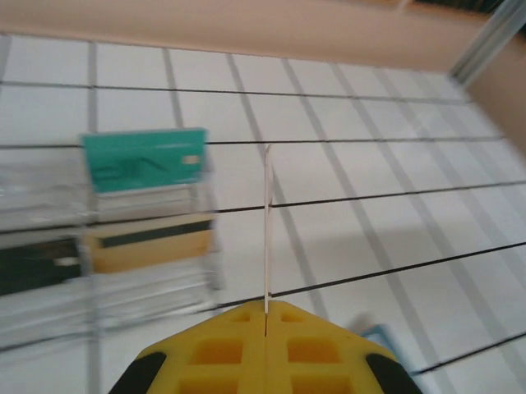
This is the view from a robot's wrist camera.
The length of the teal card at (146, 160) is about 3.4 in.
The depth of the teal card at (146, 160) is 9.7 in.
